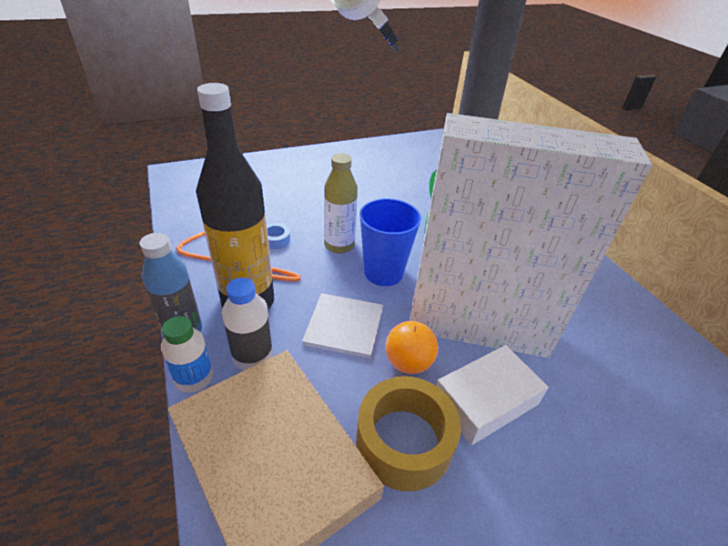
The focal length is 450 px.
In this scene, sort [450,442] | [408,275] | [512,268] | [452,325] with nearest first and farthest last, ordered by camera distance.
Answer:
[450,442] < [512,268] < [452,325] < [408,275]

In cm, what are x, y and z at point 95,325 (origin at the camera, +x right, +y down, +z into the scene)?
(-81.8, 15.9, 137.0)

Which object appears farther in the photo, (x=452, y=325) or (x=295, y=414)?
(x=452, y=325)

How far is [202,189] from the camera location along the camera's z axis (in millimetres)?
504

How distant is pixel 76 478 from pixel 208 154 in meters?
0.95

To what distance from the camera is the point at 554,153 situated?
0.42 m

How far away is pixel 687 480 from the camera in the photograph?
0.49 m

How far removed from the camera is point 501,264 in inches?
20.36

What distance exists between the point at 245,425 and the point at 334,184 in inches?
14.08

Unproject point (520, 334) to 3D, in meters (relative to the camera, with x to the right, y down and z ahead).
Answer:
(0.204, 0.080, 0.584)

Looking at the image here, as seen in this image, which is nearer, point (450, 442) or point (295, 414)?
point (450, 442)

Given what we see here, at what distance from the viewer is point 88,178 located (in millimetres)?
1973

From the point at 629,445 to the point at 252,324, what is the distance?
45.2 centimetres

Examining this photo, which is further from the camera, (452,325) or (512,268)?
(452,325)

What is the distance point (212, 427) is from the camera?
1.538ft

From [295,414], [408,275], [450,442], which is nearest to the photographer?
[450,442]

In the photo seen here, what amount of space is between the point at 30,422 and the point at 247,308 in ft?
3.29

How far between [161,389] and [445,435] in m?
1.00

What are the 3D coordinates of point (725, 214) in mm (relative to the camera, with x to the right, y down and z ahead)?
(471, -76, 586)

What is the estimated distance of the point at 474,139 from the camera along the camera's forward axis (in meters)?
0.43

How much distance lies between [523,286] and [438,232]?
4.90 inches

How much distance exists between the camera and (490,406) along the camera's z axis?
50.0 centimetres

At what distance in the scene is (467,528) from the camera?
1.446 feet
